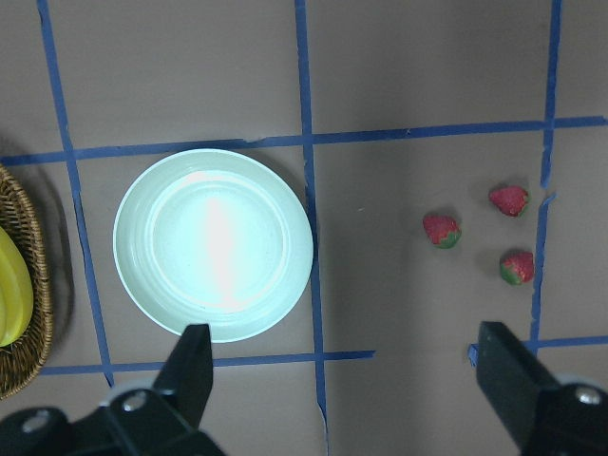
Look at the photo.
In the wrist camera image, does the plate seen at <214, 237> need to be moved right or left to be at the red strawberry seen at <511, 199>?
right

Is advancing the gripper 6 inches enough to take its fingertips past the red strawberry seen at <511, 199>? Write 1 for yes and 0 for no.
0

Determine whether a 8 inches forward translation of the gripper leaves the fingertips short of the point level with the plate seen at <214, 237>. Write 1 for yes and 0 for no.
1

